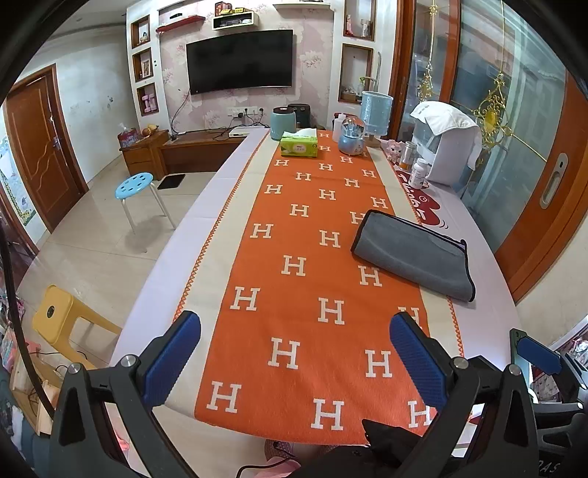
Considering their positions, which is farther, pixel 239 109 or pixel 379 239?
pixel 239 109

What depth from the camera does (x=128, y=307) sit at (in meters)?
1.15

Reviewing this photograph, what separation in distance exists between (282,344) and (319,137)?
90.8 centimetres

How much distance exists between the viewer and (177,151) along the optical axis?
80.84 inches

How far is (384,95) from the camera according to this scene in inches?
29.79

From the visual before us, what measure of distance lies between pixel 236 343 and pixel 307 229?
290 millimetres

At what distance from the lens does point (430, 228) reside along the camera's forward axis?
535 millimetres

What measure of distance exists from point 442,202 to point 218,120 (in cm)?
239.3

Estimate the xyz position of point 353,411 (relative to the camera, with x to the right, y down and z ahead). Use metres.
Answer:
(0.087, 0.232, 0.254)

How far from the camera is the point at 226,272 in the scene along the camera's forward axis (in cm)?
42.4

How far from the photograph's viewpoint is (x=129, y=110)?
247.4 centimetres

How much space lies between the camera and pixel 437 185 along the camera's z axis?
0.71 metres

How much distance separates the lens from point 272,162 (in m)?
0.74

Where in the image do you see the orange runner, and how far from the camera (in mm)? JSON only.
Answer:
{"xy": [312, 279], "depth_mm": 416}

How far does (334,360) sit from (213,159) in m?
2.29

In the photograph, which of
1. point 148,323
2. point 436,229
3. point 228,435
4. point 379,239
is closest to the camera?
point 228,435

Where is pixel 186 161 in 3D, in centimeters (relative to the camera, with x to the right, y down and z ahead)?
(-116.1, -95.7, 214.3)

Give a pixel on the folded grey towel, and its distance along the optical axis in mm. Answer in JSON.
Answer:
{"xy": [413, 253], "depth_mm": 453}

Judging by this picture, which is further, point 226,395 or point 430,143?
point 430,143
